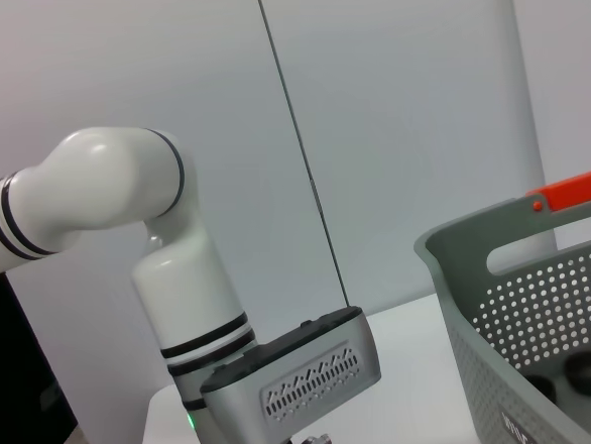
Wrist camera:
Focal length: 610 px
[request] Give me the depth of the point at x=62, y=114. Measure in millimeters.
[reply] 742
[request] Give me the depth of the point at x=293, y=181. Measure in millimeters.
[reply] 795
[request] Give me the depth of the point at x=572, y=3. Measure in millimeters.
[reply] 680
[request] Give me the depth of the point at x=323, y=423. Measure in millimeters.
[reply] 640
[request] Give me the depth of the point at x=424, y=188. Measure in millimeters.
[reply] 816
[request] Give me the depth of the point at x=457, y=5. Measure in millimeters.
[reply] 747
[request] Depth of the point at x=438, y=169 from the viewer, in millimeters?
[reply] 810
